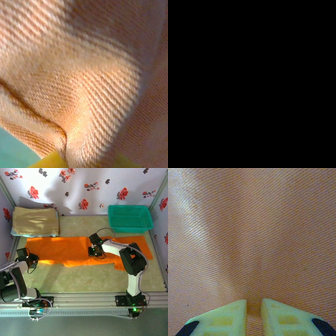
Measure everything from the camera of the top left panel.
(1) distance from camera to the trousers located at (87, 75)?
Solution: 6.6 centimetres
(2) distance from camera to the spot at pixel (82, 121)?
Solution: 7.0 centimetres
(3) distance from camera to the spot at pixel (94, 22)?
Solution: 6.1 centimetres
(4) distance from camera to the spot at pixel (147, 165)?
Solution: 13.1 centimetres
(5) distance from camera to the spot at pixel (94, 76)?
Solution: 6.5 centimetres
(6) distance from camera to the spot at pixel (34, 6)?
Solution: 5.6 centimetres
